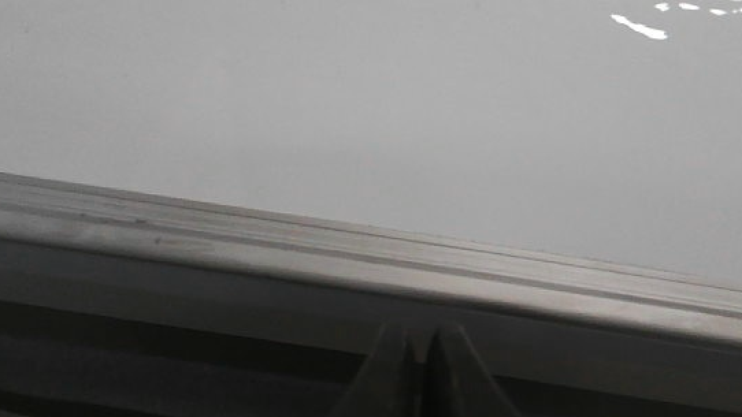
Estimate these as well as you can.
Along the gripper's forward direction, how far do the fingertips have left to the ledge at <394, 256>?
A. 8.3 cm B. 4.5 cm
A. 8.3 cm
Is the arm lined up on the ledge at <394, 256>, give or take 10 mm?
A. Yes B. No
B. No
